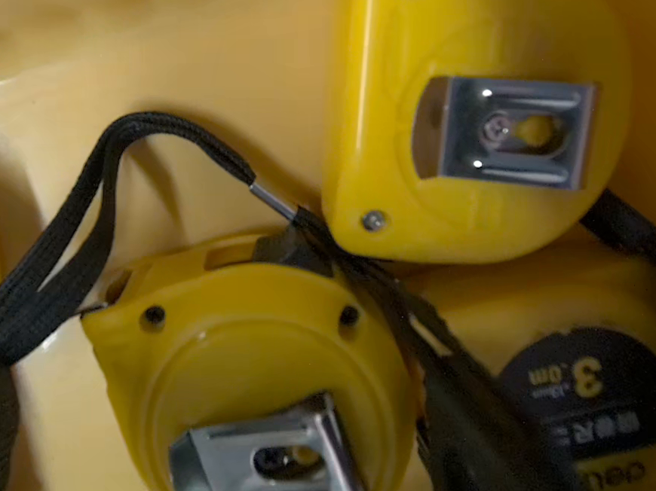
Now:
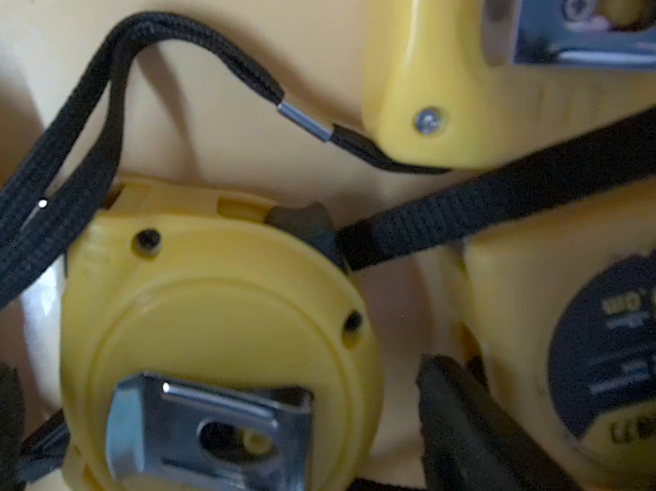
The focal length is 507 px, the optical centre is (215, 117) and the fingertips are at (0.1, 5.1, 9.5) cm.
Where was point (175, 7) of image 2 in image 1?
[159, 107]
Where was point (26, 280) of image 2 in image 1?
[23, 349]
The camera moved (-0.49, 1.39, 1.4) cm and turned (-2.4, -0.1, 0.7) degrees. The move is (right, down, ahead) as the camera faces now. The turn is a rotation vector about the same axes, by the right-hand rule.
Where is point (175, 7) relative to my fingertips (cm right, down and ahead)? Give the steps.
Same point in image 1: (159, 107)
Lens distortion: small, but non-square pixels can throw off triangulation
Depth ≈ 10.4 cm
Right of the camera ≈ -0.8 cm
Down from the camera ≈ -2.1 cm
Offset = (right, down, depth) − fingertips = (-0.8, -2.1, 10.4) − (0.1, 5.1, 9.5) = (-0.9, -7.2, 0.9) cm
If I closed now, would that point be between the fingertips? no
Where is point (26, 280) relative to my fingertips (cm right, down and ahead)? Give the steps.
Same point in image 1: (23, 349)
Lens distortion: small, but non-square pixels can throw off triangulation
Depth ≈ 8.8 cm
Right of the camera ≈ -3.3 cm
Down from the camera ≈ 2.6 cm
Offset = (right, down, depth) − fingertips = (-3.3, 2.6, 8.8) − (0.1, 5.1, 9.5) = (-3.4, -2.5, -0.7) cm
If I closed now, would that point be between the fingertips? no
